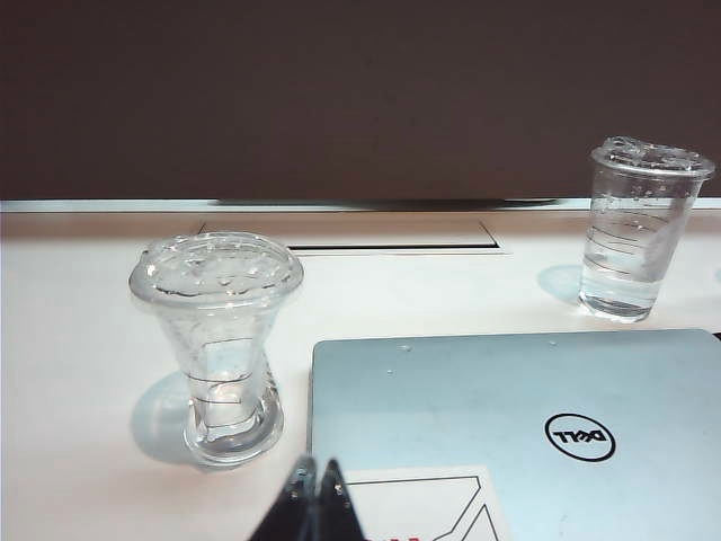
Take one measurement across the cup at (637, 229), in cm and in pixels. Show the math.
Actual size ≈ 16.6 cm
Edge pixels: (617, 321), (656, 145)
Size in pixels = sqrt((656 - 617)^2 + (321 - 145)^2) = 180 px
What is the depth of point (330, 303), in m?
0.505
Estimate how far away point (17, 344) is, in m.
0.433
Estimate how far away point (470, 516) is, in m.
0.270
